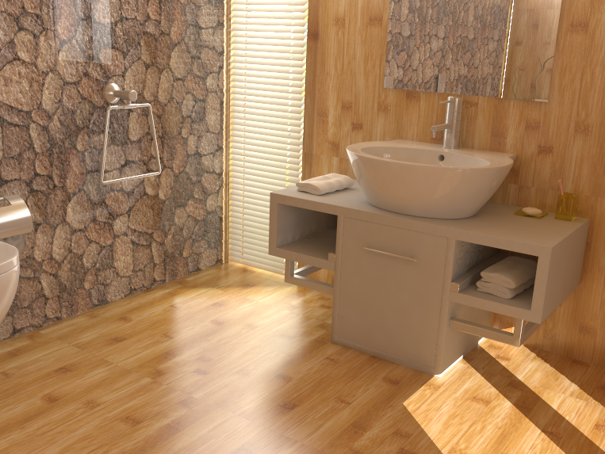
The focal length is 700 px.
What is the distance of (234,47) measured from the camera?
3452 mm

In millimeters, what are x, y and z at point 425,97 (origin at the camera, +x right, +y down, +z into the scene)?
(510, -535, 2931)

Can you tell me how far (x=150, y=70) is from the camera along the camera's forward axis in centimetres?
307

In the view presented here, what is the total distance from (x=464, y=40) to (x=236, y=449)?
1776 millimetres

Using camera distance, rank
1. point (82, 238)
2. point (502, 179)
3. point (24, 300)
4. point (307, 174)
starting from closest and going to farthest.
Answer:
1. point (502, 179)
2. point (24, 300)
3. point (82, 238)
4. point (307, 174)

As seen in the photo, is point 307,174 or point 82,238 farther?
point 307,174

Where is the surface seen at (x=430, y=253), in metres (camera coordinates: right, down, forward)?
(0.46, 0.09, 2.50)

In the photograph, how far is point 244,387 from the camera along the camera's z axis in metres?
2.45

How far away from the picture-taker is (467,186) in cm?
245

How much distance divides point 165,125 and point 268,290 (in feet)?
2.99

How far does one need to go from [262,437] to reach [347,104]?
1.59 meters

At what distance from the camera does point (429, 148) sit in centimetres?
283

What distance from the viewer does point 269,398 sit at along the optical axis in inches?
93.5

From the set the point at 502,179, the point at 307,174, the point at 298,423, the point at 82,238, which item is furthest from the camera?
the point at 307,174

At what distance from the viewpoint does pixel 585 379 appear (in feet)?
8.55

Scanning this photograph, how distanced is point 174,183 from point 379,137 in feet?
3.22

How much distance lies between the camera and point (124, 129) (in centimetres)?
301

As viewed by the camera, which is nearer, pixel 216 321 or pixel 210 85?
pixel 216 321

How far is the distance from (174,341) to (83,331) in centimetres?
39

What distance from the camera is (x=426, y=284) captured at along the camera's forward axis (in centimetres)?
253

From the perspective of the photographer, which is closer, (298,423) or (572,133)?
(298,423)

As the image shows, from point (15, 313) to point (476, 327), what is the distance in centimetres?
175

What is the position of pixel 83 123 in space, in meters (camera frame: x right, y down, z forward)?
(-0.87, -0.41, 2.83)
